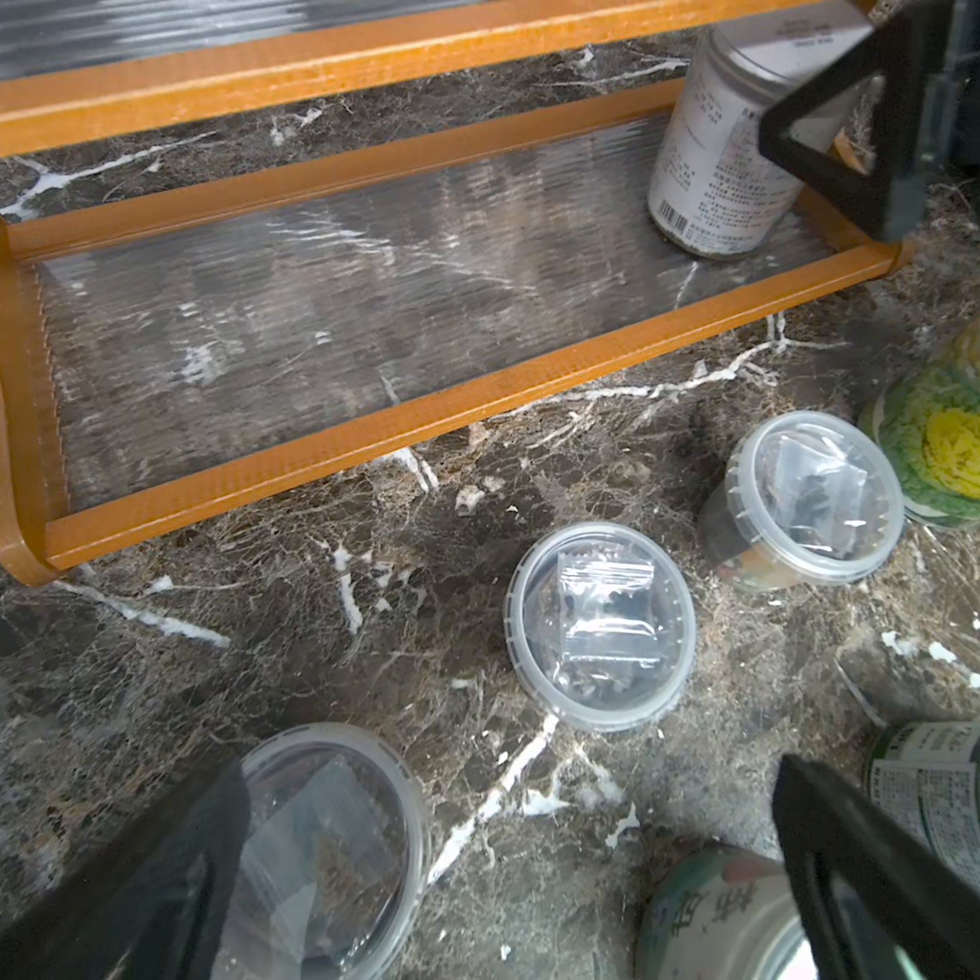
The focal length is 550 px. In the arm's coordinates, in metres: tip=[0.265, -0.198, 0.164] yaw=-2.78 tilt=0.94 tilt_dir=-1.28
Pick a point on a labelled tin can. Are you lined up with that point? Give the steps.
Labelled tin can: pixel (719, 927)
Where the gripper would land if lowered vertically: (479, 776)
Gap right in the image ≈ 0.073 m
Gap up in the image ≈ -0.039 m
Image right, in the arm's axes = (cos(yaw), sin(yaw)) = (cos(-2.78), sin(-2.78)) = (-0.935, -0.354)
Image up, in the arm's axes = (-sin(yaw), cos(yaw)) = (0.354, -0.935)
Move = gap right × image right + gap up × image up = 0.073 × (-0.935, -0.354) + (-0.039) × (0.354, -0.935) = (-0.082, 0.011) m
Target = tip + move = (0.265, -0.198) + (-0.082, 0.011) = (0.183, -0.187) m
Length of the move = √((-0.082)² + 0.011²) = 0.083 m
Lined up (within 0.02 m)? 0.083 ≥ 0.02, so no
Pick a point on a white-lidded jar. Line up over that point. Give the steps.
White-lidded jar: pixel (800, 518)
Where the gripper would land if lowered vertically: (479, 776)
Gap right in the image ≈ 0.126 m
Gap up in the image ≈ 0.088 m
Image right, in the arm's axes = (cos(yaw), sin(yaw)) = (cos(-2.78), sin(-2.78)) = (-0.935, -0.354)
Image up, in the arm's axes = (-sin(yaw), cos(yaw)) = (0.354, -0.935)
Move = gap right × image right + gap up × image up = 0.126 × (-0.935, -0.354) + 0.088 × (0.354, -0.935) = (-0.087, -0.127) m
Target = tip + move = (0.265, -0.198) + (-0.087, -0.127) = (0.178, -0.325) m
Length of the move = √((-0.087)² + (-0.127)²) = 0.154 m
Lined up before the move (within 0.02 m)? 0.154 ≥ 0.02, so no
